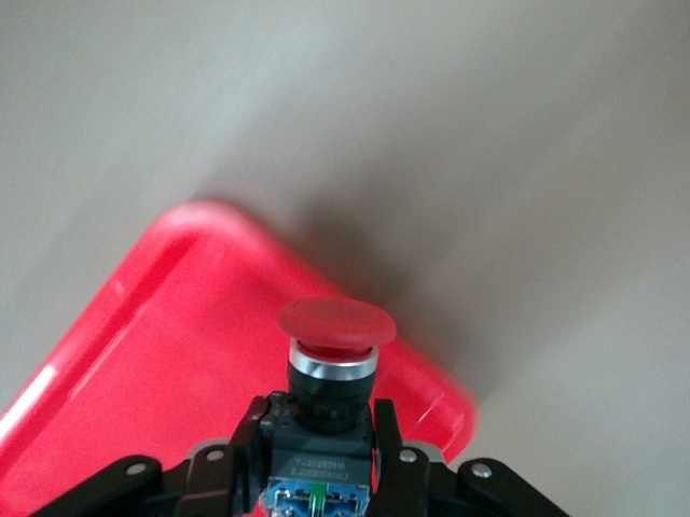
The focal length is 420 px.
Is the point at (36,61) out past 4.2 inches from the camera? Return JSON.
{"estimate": true}
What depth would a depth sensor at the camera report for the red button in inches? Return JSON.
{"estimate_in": 5.5}
